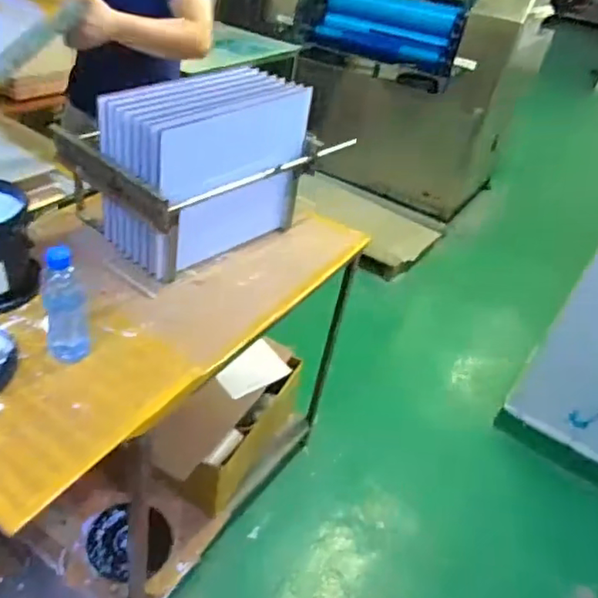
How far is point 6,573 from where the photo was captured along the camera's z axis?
135.0 cm

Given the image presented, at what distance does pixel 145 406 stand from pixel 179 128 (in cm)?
49.7

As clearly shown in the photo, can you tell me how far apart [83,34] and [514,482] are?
199.6 centimetres

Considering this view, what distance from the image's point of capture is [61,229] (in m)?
1.252

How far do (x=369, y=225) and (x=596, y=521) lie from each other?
4.889 feet

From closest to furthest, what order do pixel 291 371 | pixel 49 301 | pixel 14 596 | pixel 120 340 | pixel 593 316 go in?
pixel 49 301, pixel 120 340, pixel 14 596, pixel 291 371, pixel 593 316

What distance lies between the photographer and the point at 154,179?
1.006 meters

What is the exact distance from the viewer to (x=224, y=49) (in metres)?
2.673

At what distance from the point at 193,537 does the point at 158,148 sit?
3.243 ft

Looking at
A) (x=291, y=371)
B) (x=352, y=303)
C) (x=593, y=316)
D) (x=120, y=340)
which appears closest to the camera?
(x=120, y=340)

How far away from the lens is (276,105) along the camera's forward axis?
115.2cm

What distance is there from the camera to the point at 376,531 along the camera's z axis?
1.826 m

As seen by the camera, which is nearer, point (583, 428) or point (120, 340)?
point (120, 340)

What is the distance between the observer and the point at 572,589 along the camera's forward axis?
82.33 inches

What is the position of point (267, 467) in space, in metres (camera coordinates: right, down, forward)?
(-0.104, 0.480, 1.606)

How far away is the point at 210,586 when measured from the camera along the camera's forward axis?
4.776ft

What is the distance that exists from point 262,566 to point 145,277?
94.4 centimetres

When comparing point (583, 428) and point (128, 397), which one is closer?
point (128, 397)

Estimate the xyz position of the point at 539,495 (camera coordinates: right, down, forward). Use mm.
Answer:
(801, 681, 2099)

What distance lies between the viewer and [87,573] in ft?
4.311

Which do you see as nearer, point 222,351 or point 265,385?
point 222,351

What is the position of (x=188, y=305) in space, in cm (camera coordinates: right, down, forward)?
(-23.7, 1.3, 113.8)

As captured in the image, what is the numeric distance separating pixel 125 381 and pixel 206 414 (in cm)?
64.5
